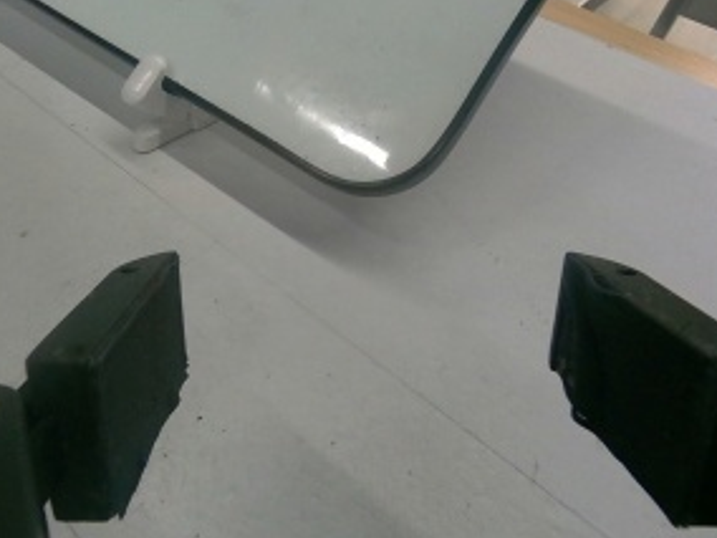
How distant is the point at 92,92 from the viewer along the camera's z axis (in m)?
0.252

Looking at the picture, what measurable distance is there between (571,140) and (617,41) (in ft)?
0.514

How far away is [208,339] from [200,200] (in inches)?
2.61

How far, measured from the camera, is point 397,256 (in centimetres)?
21.4

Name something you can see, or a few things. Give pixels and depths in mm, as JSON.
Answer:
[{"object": "white table", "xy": [392, 372], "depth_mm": 181}]

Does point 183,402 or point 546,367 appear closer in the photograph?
point 183,402

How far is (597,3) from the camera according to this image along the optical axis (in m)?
2.082

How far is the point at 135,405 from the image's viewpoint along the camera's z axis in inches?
2.97

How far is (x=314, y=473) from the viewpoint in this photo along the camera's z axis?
6.16 inches

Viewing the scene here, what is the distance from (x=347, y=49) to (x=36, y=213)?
0.132 metres

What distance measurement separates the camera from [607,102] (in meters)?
0.316

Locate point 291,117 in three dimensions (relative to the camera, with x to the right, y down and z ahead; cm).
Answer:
(-2.4, -5.5, 19.6)

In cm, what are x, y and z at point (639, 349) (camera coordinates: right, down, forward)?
(4.0, 1.1, 8.1)

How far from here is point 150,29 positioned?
21.8 cm

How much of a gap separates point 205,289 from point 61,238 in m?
0.058

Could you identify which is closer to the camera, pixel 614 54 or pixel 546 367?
pixel 546 367

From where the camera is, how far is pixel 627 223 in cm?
25.0

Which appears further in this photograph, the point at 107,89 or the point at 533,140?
the point at 533,140
